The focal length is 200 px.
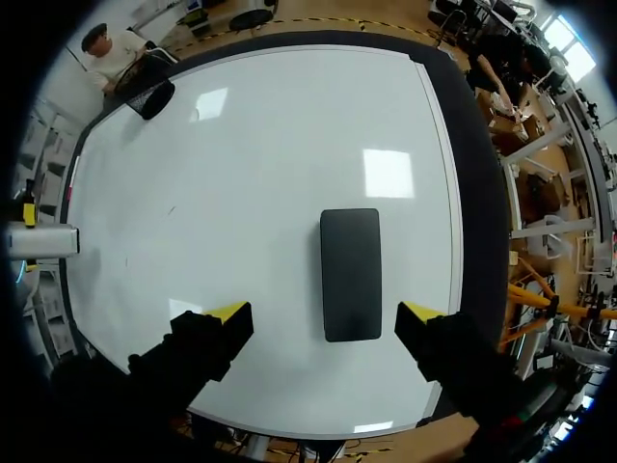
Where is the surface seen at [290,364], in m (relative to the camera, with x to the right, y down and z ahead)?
(-0.032, 0.143, 0.185)

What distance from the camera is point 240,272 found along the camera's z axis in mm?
194

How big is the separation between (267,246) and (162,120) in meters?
0.283

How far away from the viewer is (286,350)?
0.611 ft

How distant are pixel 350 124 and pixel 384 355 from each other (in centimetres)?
25.8

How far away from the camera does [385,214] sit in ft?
0.643

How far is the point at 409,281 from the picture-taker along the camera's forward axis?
0.190 metres

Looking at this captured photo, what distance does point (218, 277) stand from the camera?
0.194 meters

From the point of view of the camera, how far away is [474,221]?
0.194m

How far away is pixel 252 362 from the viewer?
18.6 cm

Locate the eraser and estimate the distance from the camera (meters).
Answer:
(352, 275), 0.153 meters

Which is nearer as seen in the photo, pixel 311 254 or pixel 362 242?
pixel 362 242

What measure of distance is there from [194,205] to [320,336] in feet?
0.655

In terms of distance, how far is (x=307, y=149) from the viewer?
20.3 cm

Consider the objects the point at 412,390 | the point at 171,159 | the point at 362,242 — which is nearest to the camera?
the point at 362,242

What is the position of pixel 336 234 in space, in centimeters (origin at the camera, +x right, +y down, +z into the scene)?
(1.3, 0.2, 15.7)

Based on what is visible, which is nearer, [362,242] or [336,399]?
[362,242]

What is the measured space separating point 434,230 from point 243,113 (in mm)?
264
